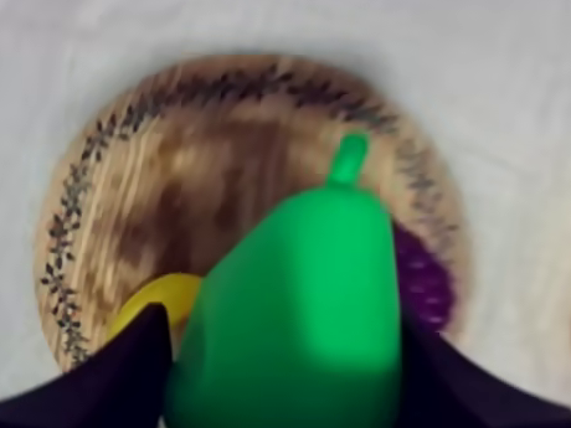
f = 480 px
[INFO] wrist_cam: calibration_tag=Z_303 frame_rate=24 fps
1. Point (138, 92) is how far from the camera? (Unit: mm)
approx. 314 mm
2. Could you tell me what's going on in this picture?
A bright green, fruit-like object with a stubby stem is close to the camera, between the dark fingers of a gripper. Behind it is a wooden plate or board with something yellow and something purple partly in view. It all sits over a pale, whitish surface.
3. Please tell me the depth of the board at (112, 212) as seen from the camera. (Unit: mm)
approx. 322 mm
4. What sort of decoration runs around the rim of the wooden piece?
A dark, leafy vine pattern
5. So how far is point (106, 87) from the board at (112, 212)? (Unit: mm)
approx. 90 mm
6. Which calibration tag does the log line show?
The calibration tag in the log is Z_303.
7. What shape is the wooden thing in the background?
It looks round.
